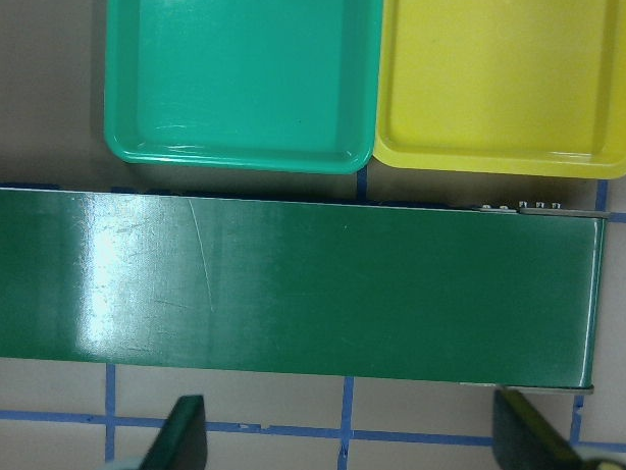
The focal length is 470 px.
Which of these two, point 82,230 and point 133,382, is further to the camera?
point 133,382

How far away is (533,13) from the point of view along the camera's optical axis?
45.0 cm

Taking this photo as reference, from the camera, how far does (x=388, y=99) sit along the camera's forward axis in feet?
1.502

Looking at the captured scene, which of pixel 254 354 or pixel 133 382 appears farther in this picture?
pixel 133 382

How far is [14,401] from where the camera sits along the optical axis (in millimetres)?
493

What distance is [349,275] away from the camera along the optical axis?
41.1 centimetres

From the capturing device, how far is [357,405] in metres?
0.489

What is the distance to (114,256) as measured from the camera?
16.25 inches

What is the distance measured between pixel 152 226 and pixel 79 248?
6.8 cm

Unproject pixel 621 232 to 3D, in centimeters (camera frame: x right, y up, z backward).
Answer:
(30.7, 0.2, -47.2)

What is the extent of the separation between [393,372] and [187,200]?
23.4 cm

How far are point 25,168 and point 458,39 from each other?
0.442 meters

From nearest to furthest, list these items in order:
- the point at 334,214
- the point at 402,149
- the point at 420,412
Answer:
the point at 334,214, the point at 402,149, the point at 420,412

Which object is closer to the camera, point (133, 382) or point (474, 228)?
point (474, 228)

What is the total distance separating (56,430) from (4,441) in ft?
0.193

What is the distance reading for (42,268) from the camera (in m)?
0.413

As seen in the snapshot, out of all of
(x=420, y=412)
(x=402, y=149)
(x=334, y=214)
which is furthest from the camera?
(x=420, y=412)

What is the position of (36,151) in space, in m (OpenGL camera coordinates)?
(-0.275, 0.083, -0.468)

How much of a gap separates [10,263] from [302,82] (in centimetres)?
30.9

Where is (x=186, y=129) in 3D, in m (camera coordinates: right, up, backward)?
(-0.124, 0.102, -0.461)

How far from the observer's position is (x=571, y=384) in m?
0.417

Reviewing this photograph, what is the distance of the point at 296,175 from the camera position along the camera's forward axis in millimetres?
469

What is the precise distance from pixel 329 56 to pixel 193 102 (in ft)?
0.455
